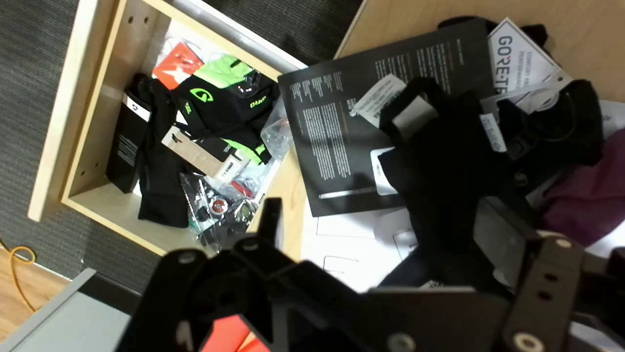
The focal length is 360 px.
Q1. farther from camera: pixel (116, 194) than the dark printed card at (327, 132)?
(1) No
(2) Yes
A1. 2

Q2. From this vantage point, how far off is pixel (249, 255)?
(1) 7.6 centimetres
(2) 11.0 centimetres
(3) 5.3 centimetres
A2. 2

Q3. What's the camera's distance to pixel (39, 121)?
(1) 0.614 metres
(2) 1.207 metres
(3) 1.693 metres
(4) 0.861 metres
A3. 2

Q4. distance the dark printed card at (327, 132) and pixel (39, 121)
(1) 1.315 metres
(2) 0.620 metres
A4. 1

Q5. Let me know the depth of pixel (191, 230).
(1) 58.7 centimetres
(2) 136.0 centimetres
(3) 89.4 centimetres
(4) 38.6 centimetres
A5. 1

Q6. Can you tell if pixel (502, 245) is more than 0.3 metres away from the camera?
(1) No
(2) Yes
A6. 1

